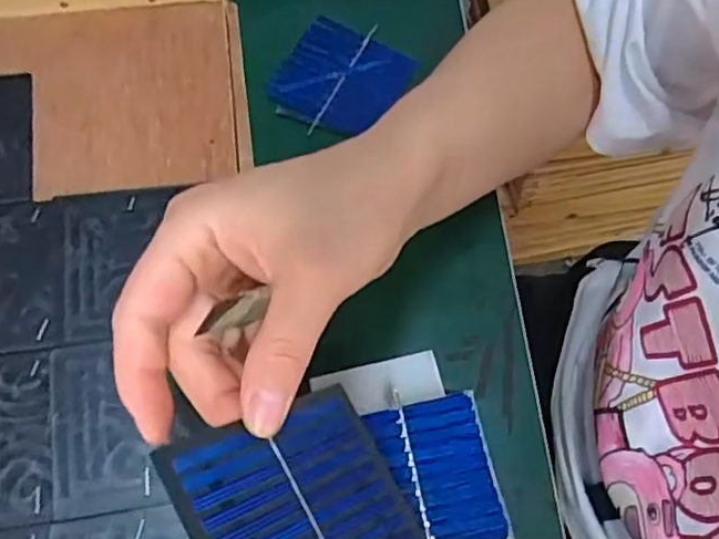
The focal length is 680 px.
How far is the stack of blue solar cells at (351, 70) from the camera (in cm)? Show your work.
Endpoints: (292, 49), (390, 109)
Real size ≈ 6.9 cm
Apparent size = √((390 − 292)² + (109 − 49)²) = 115 px
Depth = focal length × real size ÷ apparent size = 680 × 6.9 ÷ 115 = 40.8 cm
